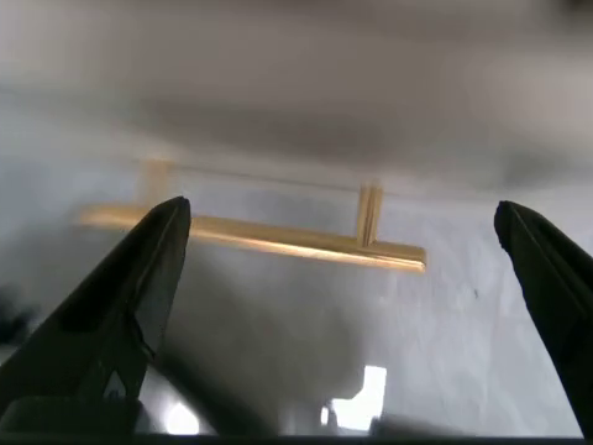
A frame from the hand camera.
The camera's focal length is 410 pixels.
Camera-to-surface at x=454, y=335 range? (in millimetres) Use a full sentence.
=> The surface at x=454, y=335 is at a depth of 556 millimeters.
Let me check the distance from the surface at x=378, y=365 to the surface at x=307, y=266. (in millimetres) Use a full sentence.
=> The direct distance between the surface at x=378, y=365 and the surface at x=307, y=266 works out to 173 millimeters.
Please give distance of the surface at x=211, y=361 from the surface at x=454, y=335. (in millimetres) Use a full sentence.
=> A string stretched from the surface at x=211, y=361 to the surface at x=454, y=335 would measure 347 millimeters.
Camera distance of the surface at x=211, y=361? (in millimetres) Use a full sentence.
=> In camera coordinates, the surface at x=211, y=361 has a depth of 590 millimeters.
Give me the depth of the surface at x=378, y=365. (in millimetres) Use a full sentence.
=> Judging by eye, the surface at x=378, y=365 is 569 millimeters from the camera.
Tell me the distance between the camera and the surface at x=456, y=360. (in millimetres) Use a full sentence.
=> From where the picture was taken, the surface at x=456, y=360 is about 557 millimeters away.
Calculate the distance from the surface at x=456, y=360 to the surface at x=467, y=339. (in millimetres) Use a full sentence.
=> From the surface at x=456, y=360 to the surface at x=467, y=339 it is 34 millimeters.
